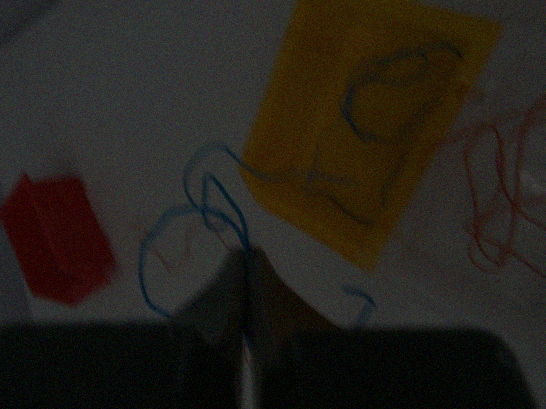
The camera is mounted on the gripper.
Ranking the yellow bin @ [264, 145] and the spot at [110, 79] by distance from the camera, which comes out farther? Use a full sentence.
Looking at the yellow bin @ [264, 145] and the spot at [110, 79], the one further back is the spot at [110, 79].
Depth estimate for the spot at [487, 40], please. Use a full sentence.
The distance from the camera to the spot at [487, 40] is 192 millimeters.
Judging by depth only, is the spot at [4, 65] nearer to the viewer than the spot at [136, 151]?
nope
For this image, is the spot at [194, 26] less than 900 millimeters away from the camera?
yep
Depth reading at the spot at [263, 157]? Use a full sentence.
The spot at [263, 157] is at a depth of 289 millimeters.
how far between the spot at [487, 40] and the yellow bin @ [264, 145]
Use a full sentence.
The vector from the spot at [487, 40] to the yellow bin @ [264, 145] has a length of 150 millimeters.
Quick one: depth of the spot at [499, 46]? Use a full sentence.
The spot at [499, 46] is at a depth of 190 millimeters.
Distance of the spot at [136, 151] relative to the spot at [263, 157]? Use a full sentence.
The estimated distance from the spot at [136, 151] to the spot at [263, 157] is 240 millimeters.
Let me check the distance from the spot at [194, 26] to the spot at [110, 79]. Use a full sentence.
The distance from the spot at [194, 26] to the spot at [110, 79] is 155 millimeters.
